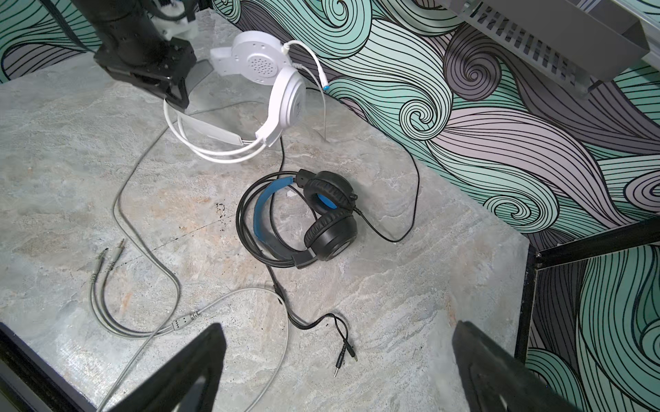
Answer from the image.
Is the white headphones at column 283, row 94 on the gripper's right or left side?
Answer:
left
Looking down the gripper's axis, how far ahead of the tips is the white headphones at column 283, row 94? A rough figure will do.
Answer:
~0.31 m
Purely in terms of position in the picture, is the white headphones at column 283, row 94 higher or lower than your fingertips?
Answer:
higher
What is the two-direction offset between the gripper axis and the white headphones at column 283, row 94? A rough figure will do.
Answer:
0.08 m left and 0.07 m up
